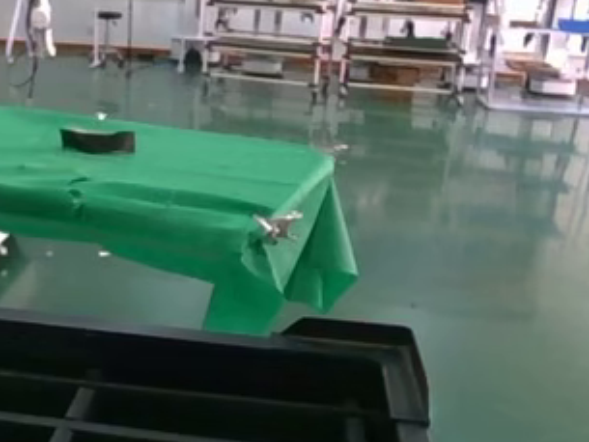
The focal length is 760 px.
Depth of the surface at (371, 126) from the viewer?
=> Around 17.8ft.
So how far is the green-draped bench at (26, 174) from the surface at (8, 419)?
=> Around 2.9ft.
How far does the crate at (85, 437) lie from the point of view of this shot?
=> Around 1.1ft.
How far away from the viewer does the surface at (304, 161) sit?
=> Around 4.7ft.
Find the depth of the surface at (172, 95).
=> Around 18.9ft.
